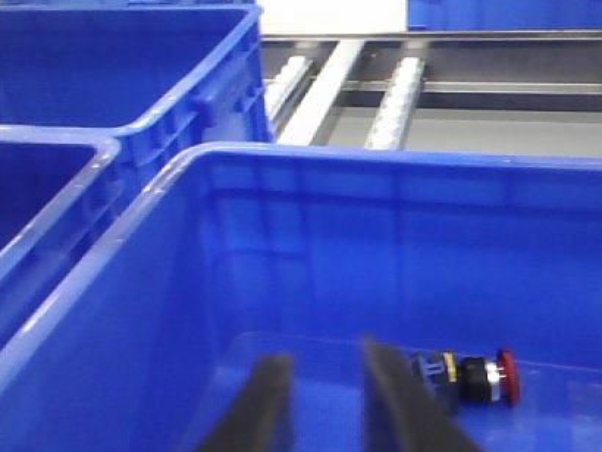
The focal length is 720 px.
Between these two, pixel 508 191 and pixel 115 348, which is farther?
pixel 508 191

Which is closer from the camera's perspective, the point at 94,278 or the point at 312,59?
the point at 94,278

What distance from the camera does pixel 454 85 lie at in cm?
111.2

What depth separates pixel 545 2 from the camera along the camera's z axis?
1398mm

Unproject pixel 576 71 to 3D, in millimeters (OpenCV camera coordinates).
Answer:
(408, -230, 1064)

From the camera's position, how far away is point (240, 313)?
1.808 ft

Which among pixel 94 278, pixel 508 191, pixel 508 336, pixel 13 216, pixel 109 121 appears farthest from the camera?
pixel 109 121

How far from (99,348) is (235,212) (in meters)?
0.16

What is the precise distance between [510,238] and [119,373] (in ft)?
0.82

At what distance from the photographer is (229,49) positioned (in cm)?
66.7

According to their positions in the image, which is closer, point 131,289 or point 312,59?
point 131,289

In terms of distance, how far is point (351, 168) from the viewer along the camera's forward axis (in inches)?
18.19

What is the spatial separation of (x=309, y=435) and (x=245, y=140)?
0.36 meters

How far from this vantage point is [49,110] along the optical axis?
904 mm

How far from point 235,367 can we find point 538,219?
239 mm

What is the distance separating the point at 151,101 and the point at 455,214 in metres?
0.50

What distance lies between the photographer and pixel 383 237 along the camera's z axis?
19.06 inches

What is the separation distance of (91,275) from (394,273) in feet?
0.70

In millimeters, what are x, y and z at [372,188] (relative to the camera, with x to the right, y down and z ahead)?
(46, -24, 466)

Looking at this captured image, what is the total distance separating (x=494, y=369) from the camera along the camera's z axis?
47.2 cm

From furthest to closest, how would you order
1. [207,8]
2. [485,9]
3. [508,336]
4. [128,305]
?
[485,9] → [207,8] → [508,336] → [128,305]

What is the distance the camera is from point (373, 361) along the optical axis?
0.375ft

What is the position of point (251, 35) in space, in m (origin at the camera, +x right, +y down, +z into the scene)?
(-0.050, -0.194, 0.734)
